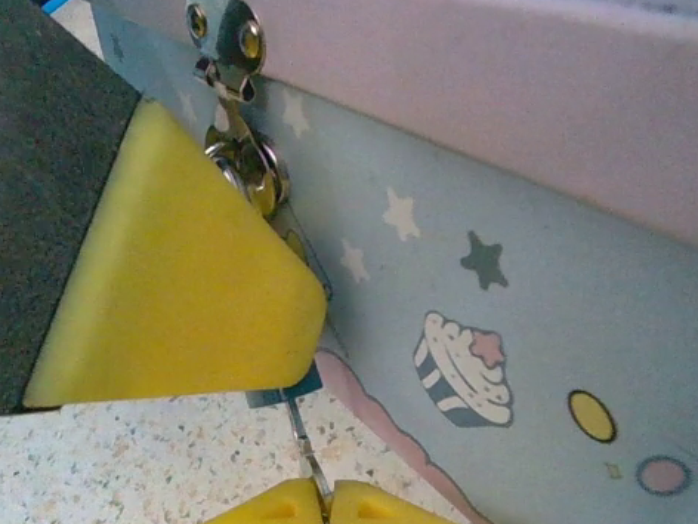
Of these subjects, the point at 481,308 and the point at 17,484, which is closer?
the point at 481,308

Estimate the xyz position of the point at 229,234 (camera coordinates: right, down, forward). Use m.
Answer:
(-0.014, -0.003, 0.070)

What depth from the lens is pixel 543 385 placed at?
0.073 m

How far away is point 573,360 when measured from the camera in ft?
0.222

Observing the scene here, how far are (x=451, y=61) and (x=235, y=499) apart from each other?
0.140 meters

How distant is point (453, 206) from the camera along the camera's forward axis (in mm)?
72

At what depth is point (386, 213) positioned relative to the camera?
84 mm

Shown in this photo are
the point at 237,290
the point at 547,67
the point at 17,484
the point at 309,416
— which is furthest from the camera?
the point at 17,484

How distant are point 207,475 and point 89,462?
0.049 metres

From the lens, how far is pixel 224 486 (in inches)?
6.44

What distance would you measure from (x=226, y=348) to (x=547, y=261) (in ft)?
0.130

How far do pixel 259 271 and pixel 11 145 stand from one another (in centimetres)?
3.3

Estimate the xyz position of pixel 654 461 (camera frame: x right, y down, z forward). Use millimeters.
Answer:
(34, 22, 64)

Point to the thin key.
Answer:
(306, 444)

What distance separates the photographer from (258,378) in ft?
0.258

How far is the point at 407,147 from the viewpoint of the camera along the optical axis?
0.241 feet

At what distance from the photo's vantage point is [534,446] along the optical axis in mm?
79

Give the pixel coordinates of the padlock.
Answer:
(283, 390)

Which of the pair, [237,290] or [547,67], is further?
[237,290]
